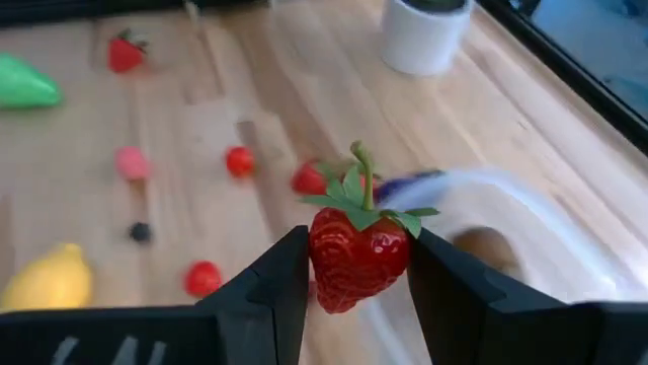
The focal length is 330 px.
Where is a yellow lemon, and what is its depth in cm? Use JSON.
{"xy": [51, 285], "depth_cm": 20.1}
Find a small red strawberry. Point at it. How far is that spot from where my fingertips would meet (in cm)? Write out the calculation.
Where the fingertips would meet: pixel (362, 240), depth ≈ 10.9 cm
Small red strawberry: pixel (125, 50), depth ≈ 34.7 cm
Forward = object depth − fingertip depth = 34.7 − 10.9 = 23.8 cm
Right of the fingertips ≈ -23.0 cm
Down from the fingertips ≈ -16.1 cm
Distance = √(forward² + right² + down²) = √(23.8² + (-23.0)² + (-16.1)²) = 36.8 cm
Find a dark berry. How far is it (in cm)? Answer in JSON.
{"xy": [140, 229], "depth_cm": 25.2}
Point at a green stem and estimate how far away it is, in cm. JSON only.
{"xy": [368, 204], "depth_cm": 10.6}
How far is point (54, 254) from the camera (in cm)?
21.5
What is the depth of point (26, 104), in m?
0.309
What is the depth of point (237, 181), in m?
0.295
